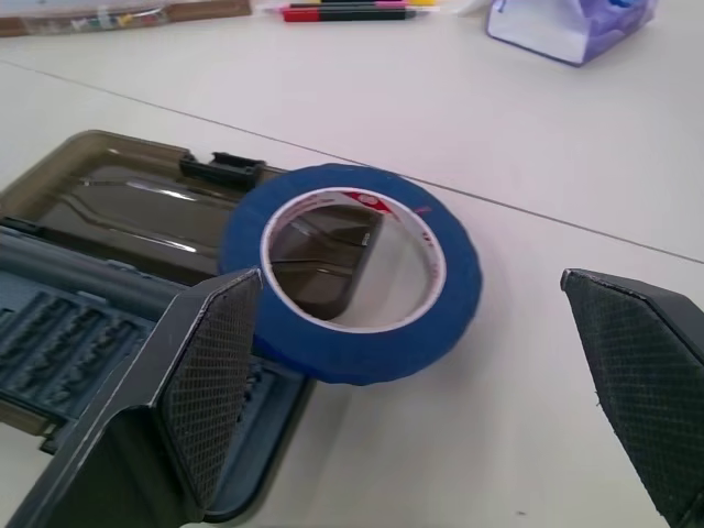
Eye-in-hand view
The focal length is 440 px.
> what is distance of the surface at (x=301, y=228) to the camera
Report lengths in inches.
9.0 inches
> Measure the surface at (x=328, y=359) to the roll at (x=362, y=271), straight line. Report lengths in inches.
2.5 inches
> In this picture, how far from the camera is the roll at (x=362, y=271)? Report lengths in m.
0.216 metres
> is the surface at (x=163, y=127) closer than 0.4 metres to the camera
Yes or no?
Yes
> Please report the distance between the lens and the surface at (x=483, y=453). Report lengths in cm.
15.9 centimetres
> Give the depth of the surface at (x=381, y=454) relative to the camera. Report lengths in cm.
15.9 centimetres
